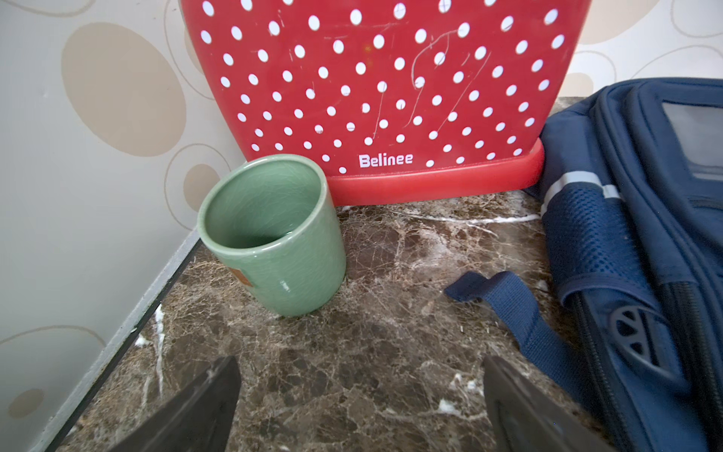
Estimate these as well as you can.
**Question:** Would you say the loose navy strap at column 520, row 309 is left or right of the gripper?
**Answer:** Right.

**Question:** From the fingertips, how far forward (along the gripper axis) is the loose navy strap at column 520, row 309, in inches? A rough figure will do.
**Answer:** Approximately 2in.

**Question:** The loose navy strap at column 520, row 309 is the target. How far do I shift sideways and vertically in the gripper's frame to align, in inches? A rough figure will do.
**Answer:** Right: 4in, down: 1in.

